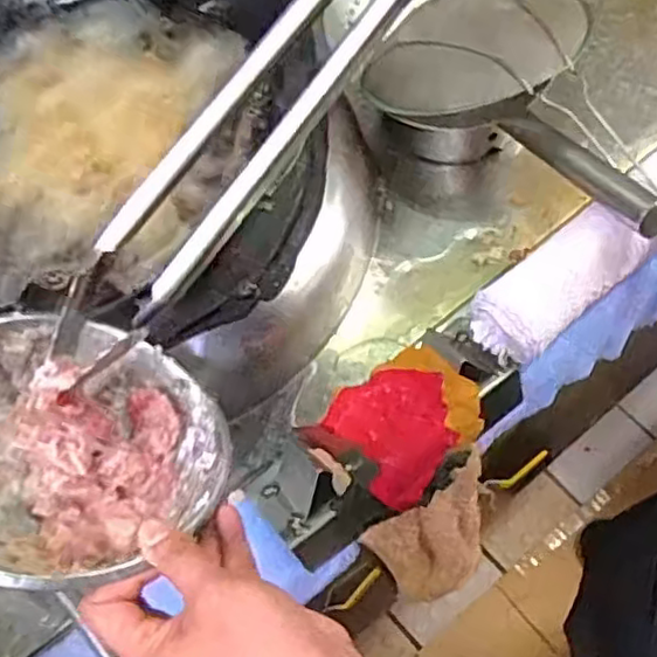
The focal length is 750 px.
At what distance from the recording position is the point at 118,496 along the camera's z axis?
0.45 m

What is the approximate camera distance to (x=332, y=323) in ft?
2.65

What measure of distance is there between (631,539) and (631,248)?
87.9cm

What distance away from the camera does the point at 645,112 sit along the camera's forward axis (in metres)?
0.86

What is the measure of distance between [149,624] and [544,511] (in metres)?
1.12

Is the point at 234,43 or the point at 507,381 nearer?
the point at 507,381

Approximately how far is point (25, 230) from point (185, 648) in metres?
0.46

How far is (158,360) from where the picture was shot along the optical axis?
48.9 centimetres

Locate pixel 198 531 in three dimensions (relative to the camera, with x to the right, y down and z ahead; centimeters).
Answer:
(-7.0, 11.5, 42.6)

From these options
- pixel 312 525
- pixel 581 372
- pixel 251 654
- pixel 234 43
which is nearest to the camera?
pixel 251 654

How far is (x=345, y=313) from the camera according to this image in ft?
2.67

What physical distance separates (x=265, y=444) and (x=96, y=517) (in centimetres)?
32.0

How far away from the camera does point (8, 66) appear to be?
2.679 feet

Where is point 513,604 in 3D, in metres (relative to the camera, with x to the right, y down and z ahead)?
(0.330, 0.497, 1.259)

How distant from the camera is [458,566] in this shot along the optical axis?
2.830 feet

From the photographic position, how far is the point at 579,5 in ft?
2.61

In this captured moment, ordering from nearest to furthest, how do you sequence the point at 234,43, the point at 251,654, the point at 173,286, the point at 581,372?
1. the point at 251,654
2. the point at 173,286
3. the point at 581,372
4. the point at 234,43

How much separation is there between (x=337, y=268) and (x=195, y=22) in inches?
10.11

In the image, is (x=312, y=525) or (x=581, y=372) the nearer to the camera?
(x=312, y=525)

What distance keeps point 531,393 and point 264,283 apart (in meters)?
0.27

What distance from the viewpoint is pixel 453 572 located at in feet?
2.79

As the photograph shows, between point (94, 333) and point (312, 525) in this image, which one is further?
point (312, 525)

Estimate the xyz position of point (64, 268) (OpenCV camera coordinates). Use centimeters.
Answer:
(-20.7, -4.1, 68.4)
